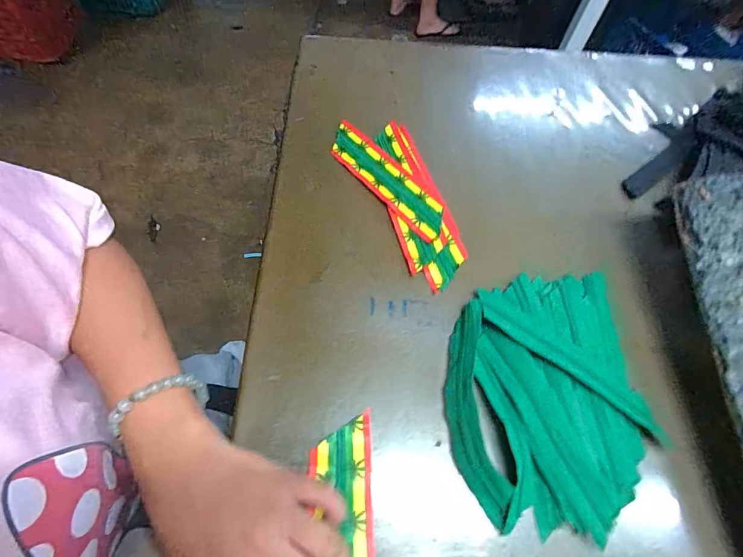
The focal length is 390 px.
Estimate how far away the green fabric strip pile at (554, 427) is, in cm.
31.0
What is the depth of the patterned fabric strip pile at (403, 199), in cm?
40.7
